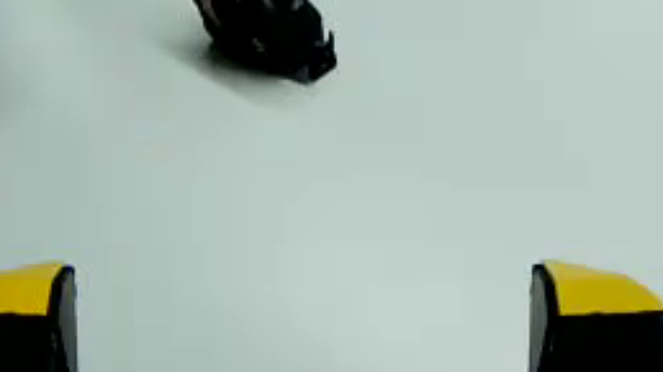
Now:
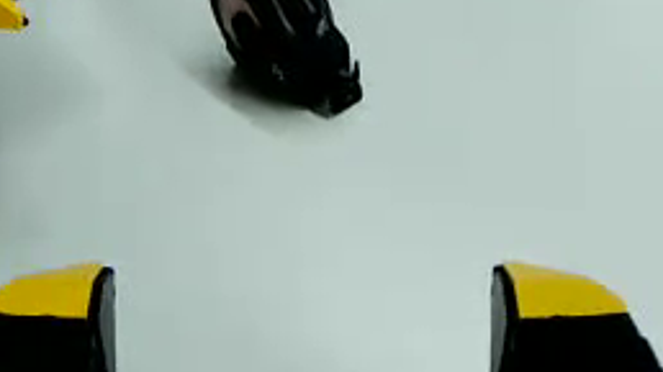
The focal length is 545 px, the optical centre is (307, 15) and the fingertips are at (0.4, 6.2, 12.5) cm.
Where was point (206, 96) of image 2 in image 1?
[186, 71]
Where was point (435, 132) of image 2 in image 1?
[407, 96]
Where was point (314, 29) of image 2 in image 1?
[291, 4]
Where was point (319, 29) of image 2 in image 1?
[295, 3]
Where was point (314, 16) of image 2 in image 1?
out of view
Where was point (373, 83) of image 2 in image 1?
[345, 54]
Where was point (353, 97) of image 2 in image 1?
[328, 65]
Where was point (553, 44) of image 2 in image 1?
[510, 13]
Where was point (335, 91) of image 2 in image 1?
[312, 60]
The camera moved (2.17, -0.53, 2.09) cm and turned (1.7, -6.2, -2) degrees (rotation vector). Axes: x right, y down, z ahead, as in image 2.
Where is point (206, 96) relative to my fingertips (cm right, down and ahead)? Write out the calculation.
Match in image 1: (186, 71)
Lens distortion: small
With the camera's turn undone = (186, 71) rotated by (-1.7, 6.2, 2) degrees = (244, 83)
Shift in x = 244 − 206 = 38 px
Pixels from centre = 244 − 307 = -63 px
Depth = (focal length × move right − pixels from centre × move ahead) / shift = (545 × 2.17 − (-63) × 2.09) / 38 = (1182.65 − (-131.67)) / 38 = 1314.32 / 38 = 34.6 cm
Right of the camera ≈ -6.5 cm
Down from the camera ≈ 5.3 cm
From the fingertips = (right, down, depth) − fingertips = (-6.5, 5.3, 34.6) − (0.4, 6.2, 12.5) = (-6.9, -0.9, 22.1) cm
Between the fingers? no
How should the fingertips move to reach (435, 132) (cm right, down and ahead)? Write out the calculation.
Match in image 1: (407, 96)
Lens distortion: too large to triangulate
Depth ≈ 27.2 cm
Right of the camera ≈ 6.6 cm
Down from the camera ≈ 6.1 cm
From the fingertips = (right, down, depth) − fingertips = (6.6, 6.1, 27.2) − (0.4, 6.2, 12.5) = (6.2, -0.1, 14.7) cm
Between the fingers? no
